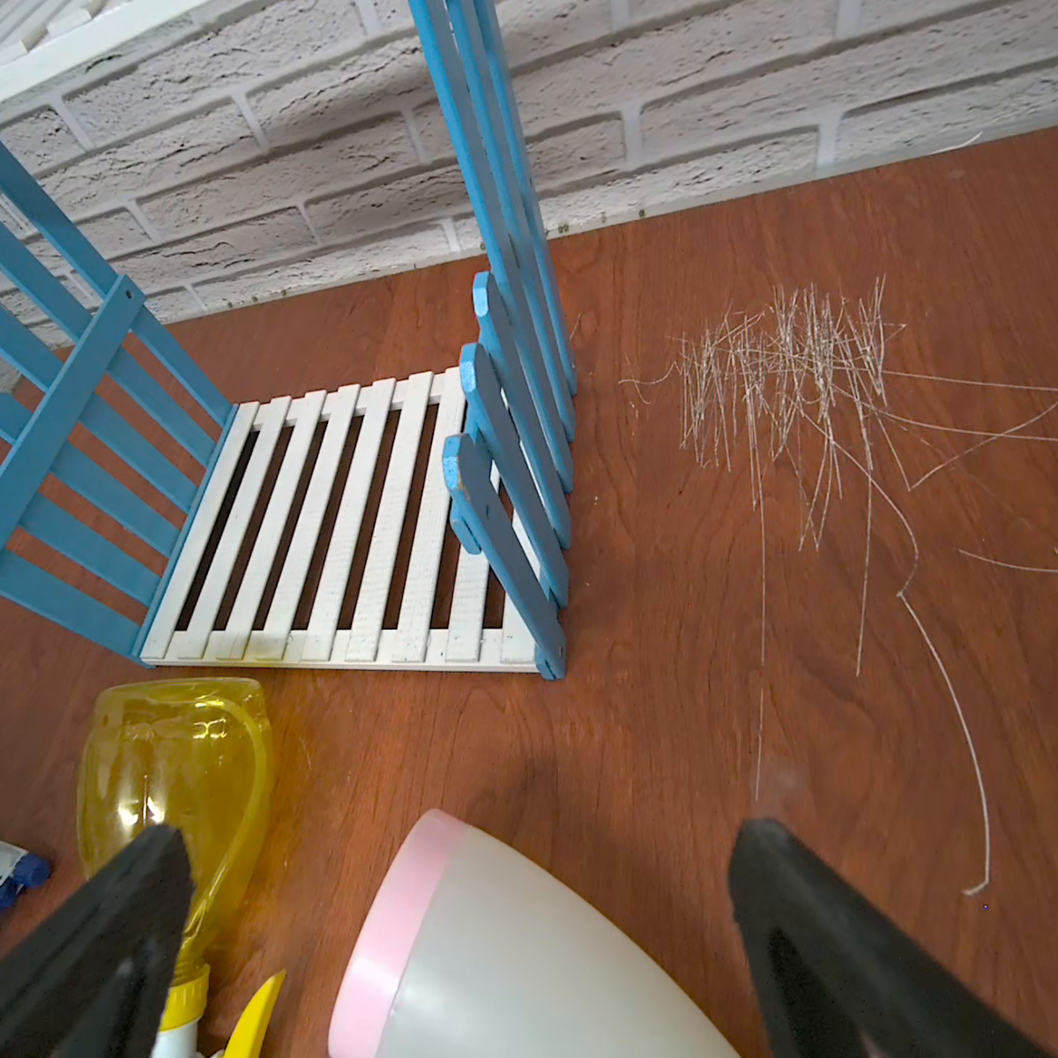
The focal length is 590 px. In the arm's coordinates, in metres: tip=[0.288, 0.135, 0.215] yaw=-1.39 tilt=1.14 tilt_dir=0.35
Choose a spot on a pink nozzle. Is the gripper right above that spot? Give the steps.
Pink nozzle: pixel (391, 927)
Spot straight below the gripper: (617, 939)
Offset right in the image ≈ -0.069 m
Offset up in the image ≈ 0.002 m
Image right, in the arm's axes = (cos(yaw), sin(yaw)) = (cos(-1.39), sin(-1.39)) = (0.180, -0.984)
Image up, in the arm's axes = (-sin(yaw), cos(yaw)) = (0.984, 0.180)
Move = offset right × image right + offset up × image up = -0.069 × (0.180, -0.984) + 0.002 × (0.984, 0.180) = (-0.010, 0.068) m
Goal = tip + move = (0.288, 0.135) + (-0.010, 0.068) = (0.278, 0.203) m
Length of the move = √((-0.010)² + 0.068²) = 0.069 m
Lined up (within 0.02 m)? 0.069 ≥ 0.02, so no
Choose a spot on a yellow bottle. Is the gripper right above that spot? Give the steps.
Yellow bottle: pixel (180, 736)
Spot straight below the gripper: (617, 939)
Offset right in the image ≈ -0.193 m
Offset up in the image ≈ 0.079 m
Image right, in the arm's axes = (cos(yaw), sin(yaw)) = (cos(-1.39), sin(-1.39)) = (0.180, -0.984)
Image up, in the arm's axes = (-sin(yaw), cos(yaw)) = (0.984, 0.180)
Move = offset right × image right + offset up × image up = -0.193 × (0.180, -0.984) + 0.079 × (0.984, 0.180) = (0.043, 0.204) m
Goal = tip + move = (0.288, 0.135) + (0.043, 0.204) = (0.331, 0.339) m
Length of the move = √(0.043² + 0.204²) = 0.208 m
Lined up (within 0.02 m)? 0.208 ≥ 0.02, so no
